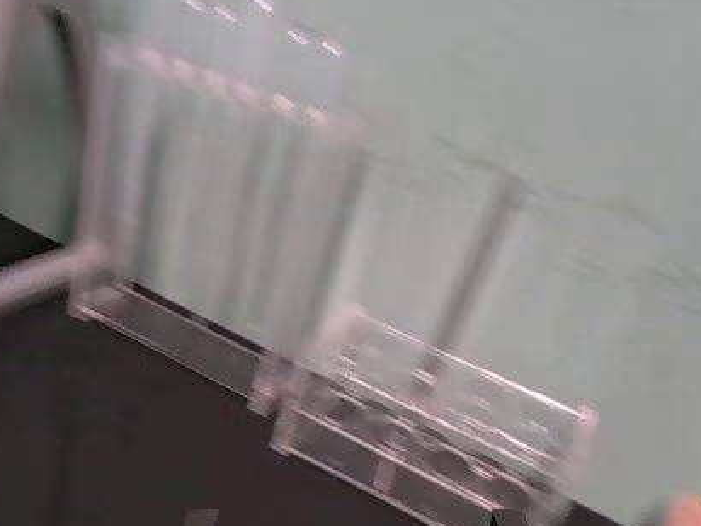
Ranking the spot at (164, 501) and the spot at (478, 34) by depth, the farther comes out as the spot at (478, 34).
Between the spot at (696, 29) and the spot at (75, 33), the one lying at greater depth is the spot at (75, 33).
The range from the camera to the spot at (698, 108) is 13.7 in.
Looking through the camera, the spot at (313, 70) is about 15.1 in away.
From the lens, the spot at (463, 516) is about 14.8 in away.
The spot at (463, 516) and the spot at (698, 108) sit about 9.8 in from each other.
